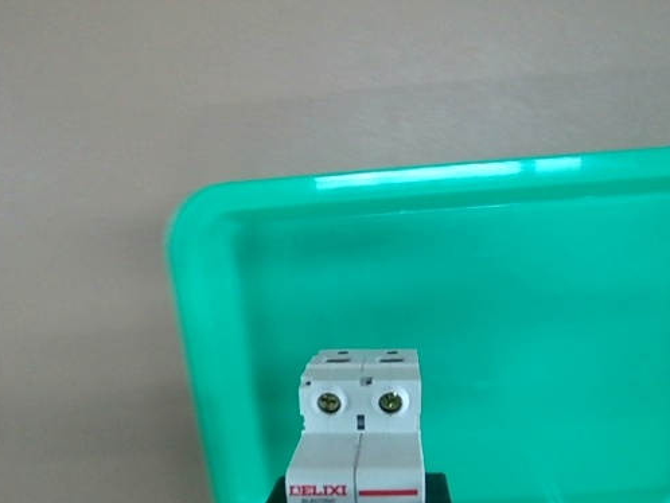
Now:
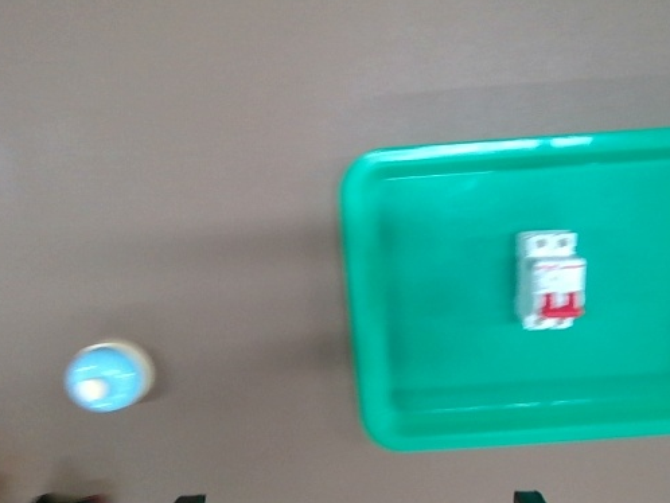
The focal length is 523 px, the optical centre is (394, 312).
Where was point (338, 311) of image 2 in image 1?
[193, 410]
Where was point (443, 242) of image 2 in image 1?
[335, 315]
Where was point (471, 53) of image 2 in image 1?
[362, 36]
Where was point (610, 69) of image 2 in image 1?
[573, 59]
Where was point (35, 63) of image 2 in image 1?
out of view
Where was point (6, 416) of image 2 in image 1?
out of view
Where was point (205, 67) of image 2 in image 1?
out of view
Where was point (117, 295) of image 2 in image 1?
out of view
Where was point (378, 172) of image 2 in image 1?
[227, 218]
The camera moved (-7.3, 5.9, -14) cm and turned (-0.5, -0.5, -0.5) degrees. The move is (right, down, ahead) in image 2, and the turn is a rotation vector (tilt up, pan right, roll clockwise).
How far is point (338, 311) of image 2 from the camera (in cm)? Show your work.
Same point in image 1: (193, 410)
Lens distortion: small
Without the rotation = (193, 410) rotated by (0.5, 0.5, 0.5) degrees = (198, 403)
Shift in x = 198 − 338 = -140 px
Pixels from centre = 198 − 394 = -196 px
Depth = (focal length × move right − pixels from centre × move ahead) ÷ shift = (523 × (-7.3) − (-196) × (-14)) ÷ (-140) = (-3817.9 − 2744) ÷ (-140) = -6561.9 ÷ (-140) = 46.9 cm
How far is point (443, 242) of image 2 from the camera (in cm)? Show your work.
Same point in image 1: (335, 315)
Lens distortion: small
Without the rotation = (335, 315) rotated by (0.5, 0.5, 0.5) degrees = (340, 310)
Shift in x = 340 − 443 = -103 px
Pixels from centre = 340 − 394 = -54 px
Depth = (focal length × move right − pixels from centre × move ahead) ÷ shift = (523 × (-7.3) − (-54) × (-14)) ÷ (-103) = (-3817.9 − 756) ÷ (-103) = -4573.9 ÷ (-103) = 44.4 cm
